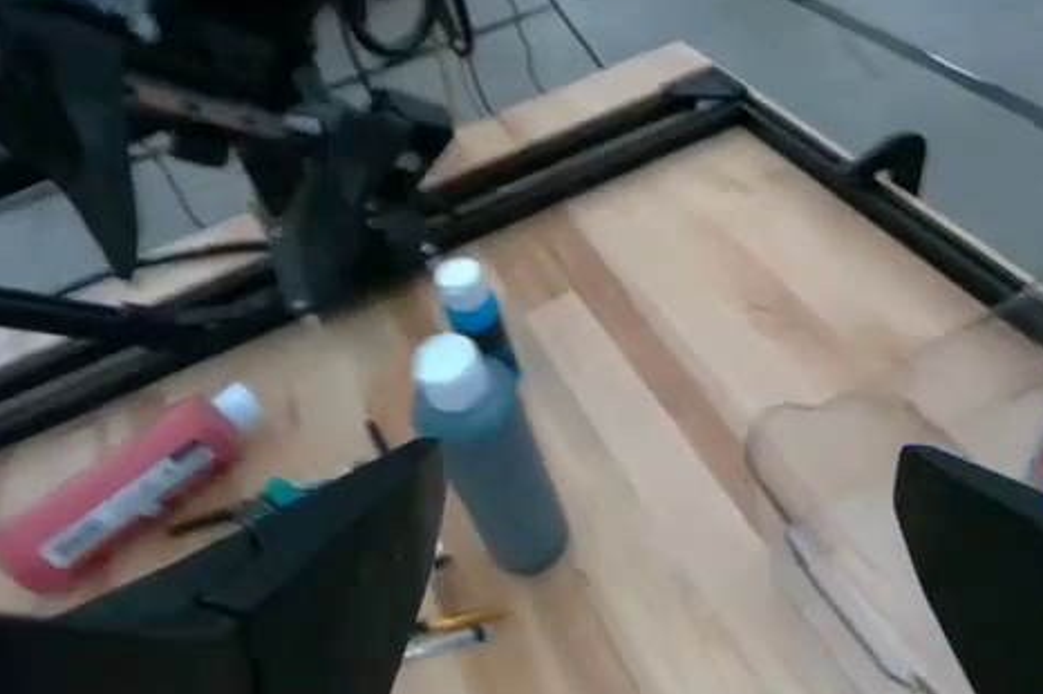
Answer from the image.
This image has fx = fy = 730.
How far should the jaws open to grab the pink-red bottle @ (59,538)?
A. 47 millimeters
B. 23 millimeters
A
Which of the pink-red bottle @ (59,538) or the grey bottle @ (466,413) is the shorter distance from the camera?
A. the grey bottle
B. the pink-red bottle
A
So how far is the grey bottle @ (466,413) from the pink-red bottle @ (59,538)?
A. 300 millimeters
B. 150 millimeters
A
